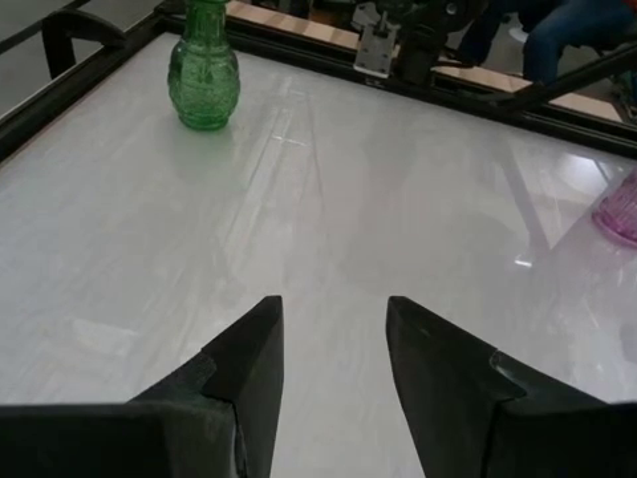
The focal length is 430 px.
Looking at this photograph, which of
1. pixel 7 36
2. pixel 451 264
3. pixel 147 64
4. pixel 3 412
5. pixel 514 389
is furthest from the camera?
pixel 7 36

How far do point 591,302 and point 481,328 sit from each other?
0.426 ft

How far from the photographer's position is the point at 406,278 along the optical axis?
0.377 metres

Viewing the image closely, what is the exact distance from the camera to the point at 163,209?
372mm

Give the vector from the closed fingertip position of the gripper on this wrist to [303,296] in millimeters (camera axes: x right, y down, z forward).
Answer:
(-17, 25, 230)

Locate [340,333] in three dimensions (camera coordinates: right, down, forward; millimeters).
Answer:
(16, 71, 324)

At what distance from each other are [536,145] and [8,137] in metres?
0.619

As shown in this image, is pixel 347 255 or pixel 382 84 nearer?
pixel 347 255

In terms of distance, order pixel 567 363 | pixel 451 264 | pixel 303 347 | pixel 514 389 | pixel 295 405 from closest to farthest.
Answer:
pixel 514 389 → pixel 295 405 → pixel 303 347 → pixel 567 363 → pixel 451 264

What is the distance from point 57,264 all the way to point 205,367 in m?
0.301

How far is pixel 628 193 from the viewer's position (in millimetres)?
464

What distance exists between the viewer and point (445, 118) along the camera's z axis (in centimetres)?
59.5

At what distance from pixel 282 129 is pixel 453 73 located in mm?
323

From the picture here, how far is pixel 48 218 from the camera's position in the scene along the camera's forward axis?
0.337 meters

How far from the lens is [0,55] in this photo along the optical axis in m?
2.008

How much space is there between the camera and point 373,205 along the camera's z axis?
0.435 metres

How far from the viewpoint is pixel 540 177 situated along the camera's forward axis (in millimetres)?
541

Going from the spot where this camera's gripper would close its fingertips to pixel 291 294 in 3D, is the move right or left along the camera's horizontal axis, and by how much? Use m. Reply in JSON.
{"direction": "left", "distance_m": 0.026}

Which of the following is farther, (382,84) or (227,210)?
(382,84)

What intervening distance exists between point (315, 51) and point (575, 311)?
48.2 cm

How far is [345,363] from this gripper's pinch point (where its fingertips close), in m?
0.210

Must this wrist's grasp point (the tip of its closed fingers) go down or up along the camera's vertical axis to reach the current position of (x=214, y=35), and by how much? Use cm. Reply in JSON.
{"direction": "up", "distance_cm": 21.3}

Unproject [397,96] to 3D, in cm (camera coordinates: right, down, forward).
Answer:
(11.0, -20.0, 61.0)

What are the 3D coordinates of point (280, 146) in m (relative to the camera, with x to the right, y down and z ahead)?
(-0.042, -0.101, 0.471)

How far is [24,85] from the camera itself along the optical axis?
1876mm

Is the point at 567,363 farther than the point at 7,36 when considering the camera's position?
No

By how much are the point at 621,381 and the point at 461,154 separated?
11.58 inches
